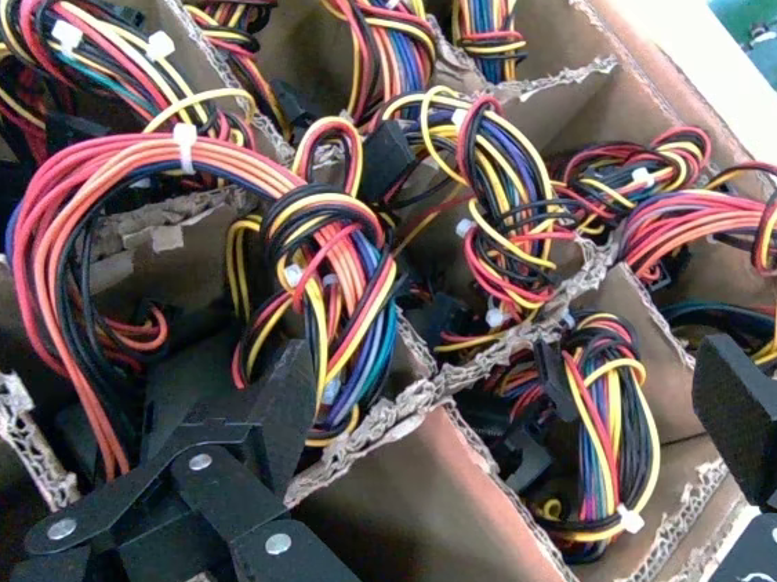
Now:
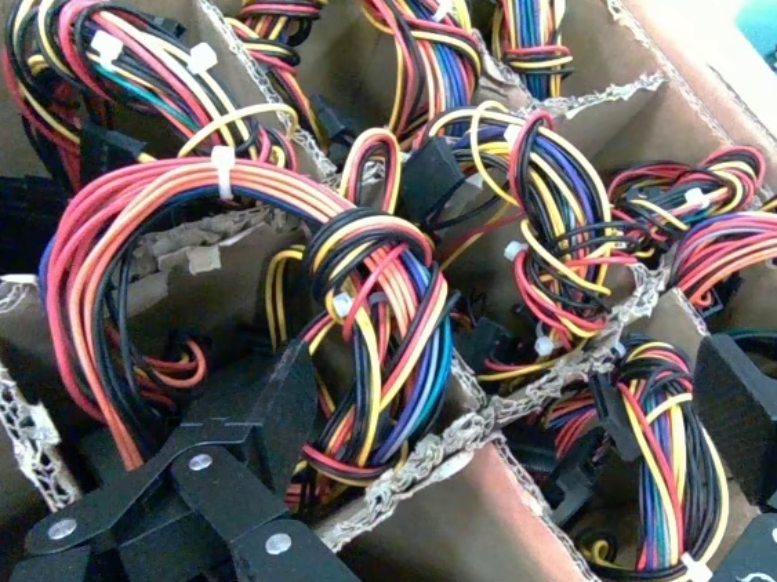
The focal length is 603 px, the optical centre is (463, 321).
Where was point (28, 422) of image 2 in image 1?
[3, 390]
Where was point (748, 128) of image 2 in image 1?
[697, 110]
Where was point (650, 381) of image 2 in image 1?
[589, 347]
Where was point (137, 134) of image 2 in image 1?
[100, 119]
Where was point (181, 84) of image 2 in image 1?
[140, 71]
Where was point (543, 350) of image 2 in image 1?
[493, 322]
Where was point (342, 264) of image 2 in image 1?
[292, 236]
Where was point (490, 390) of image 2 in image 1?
[442, 359]
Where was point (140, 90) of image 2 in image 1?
[101, 77]
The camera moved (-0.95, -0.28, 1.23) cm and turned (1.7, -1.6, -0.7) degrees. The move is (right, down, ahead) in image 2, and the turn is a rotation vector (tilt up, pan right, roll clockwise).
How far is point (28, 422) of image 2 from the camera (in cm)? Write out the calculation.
In image 1: (3, 390)
Lens distortion: small
With the camera's turn undone = (3, 390) rotated by (-1.7, 1.6, 0.7) degrees = (27, 401)
Disparity in y = 401 − 422 = -21 px
Pixels from centre = 401 − 321 = 80 px
Depth = (focal length × move down − pixels from centre × move ahead) / disparity = (603 × (-0.28) − 80 × 1.23) / (-21) = (-168.84 − 98.4) / (-21) = -267.24 / (-21) = 12.7 cm
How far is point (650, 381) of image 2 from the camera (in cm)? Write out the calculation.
In image 1: (589, 347)
Lens distortion: small
With the camera's turn undone = (589, 347) rotated by (-1.7, 1.6, 0.7) degrees = (606, 367)
Disparity in x = 606 − 650 = -44 px
Pixels from centre = 606 − 463 = 143 px
Depth = (focal length × move right − pixels from centre × move ahead) / disparity = (603 × (-0.95) − 143 × 1.23) / (-44) = (-572.85 − 175.89) / (-44) = -748.74 / (-44) = 17.0 cm
